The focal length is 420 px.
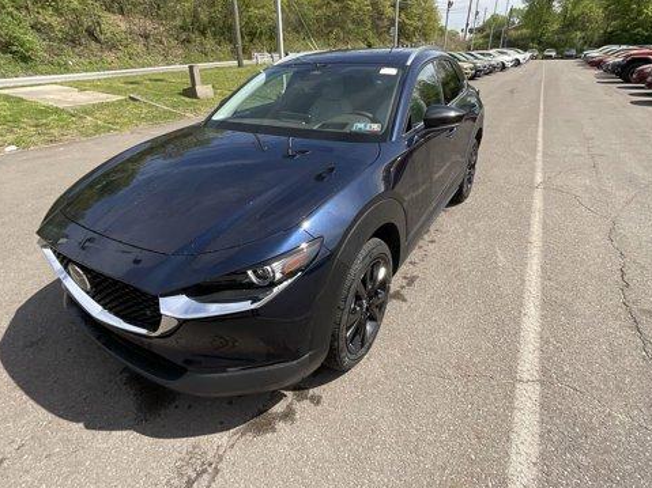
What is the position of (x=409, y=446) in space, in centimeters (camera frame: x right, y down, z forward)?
(37, 92, 202)

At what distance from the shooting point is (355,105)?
290 centimetres

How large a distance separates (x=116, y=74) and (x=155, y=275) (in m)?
21.5

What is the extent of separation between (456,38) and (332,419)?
85312 millimetres

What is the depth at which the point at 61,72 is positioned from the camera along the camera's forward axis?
1943cm

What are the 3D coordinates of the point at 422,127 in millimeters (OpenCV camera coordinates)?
(672, -828, 2970)

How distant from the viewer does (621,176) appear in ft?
19.4

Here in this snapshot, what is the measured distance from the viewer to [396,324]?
9.33ft

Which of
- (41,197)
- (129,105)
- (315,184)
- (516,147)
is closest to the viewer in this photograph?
(315,184)

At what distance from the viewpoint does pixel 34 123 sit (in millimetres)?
8493

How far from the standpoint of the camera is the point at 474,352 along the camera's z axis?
261 centimetres

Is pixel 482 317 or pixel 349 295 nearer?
pixel 349 295

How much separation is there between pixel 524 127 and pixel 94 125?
9.49 metres

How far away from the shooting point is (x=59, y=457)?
6.13ft

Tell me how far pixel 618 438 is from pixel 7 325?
3472 mm

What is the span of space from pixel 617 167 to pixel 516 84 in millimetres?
15550

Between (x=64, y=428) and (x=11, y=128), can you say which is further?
(x=11, y=128)

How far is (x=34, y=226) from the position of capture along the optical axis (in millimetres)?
4095

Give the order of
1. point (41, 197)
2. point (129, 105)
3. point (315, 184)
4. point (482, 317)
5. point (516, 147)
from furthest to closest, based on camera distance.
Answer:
point (129, 105), point (516, 147), point (41, 197), point (482, 317), point (315, 184)

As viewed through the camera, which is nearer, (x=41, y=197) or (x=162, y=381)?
(x=162, y=381)

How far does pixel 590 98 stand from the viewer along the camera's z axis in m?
14.5

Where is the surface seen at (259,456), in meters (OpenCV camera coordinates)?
(-0.30, 0.95, 1.95)

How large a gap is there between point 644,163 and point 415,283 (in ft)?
17.5
